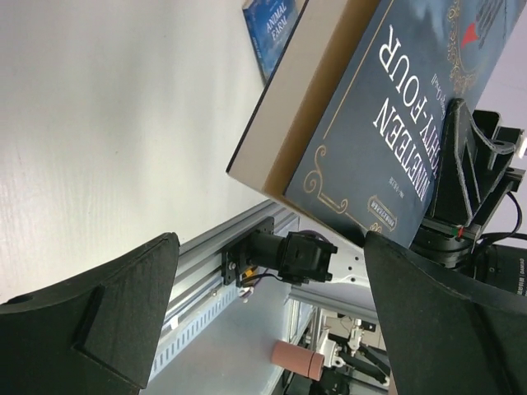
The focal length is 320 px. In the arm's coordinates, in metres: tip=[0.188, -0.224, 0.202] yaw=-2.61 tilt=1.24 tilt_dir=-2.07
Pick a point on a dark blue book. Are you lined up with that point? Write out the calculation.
Dark blue book: at (363, 178)
Where the gripper would land, going straight down: (13, 189)
Offset right in the image: about 0.015 m
Offset up in the image: about 0.029 m
Image right, in the arm's axes = (cos(yaw), sin(yaw)) = (cos(-2.61), sin(-2.61)) = (-0.862, -0.507)
Image up, in the arm's axes = (-sin(yaw), cos(yaw)) = (0.507, -0.862)
Move = offset right * image right + offset up * image up = 0.015 * (-0.862, -0.507) + 0.029 * (0.507, -0.862) = (0.002, -0.033) m
Goal = tip + move = (0.188, -0.224) + (0.002, -0.033) = (0.190, -0.257) m
Length of the move = sqrt(0.002^2 + (-0.033)^2) = 0.033 m
Lined up (within 0.02 m)? 0.033 >= 0.02, so no
